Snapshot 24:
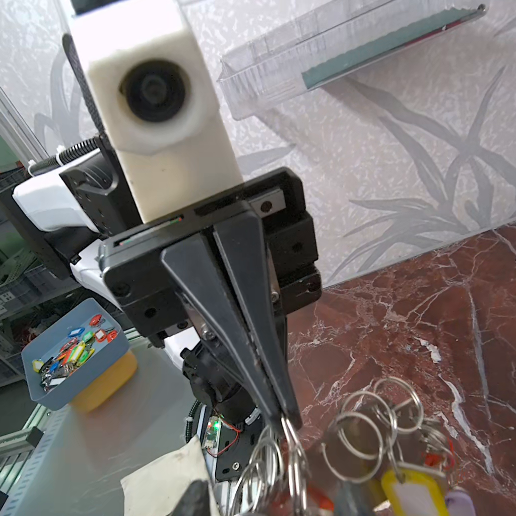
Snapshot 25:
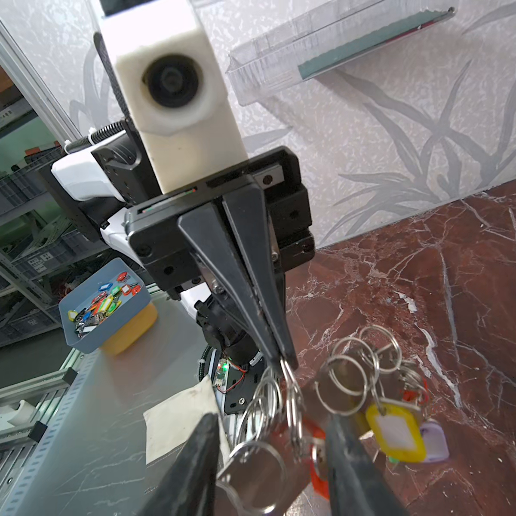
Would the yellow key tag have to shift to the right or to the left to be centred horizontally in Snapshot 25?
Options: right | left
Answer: left
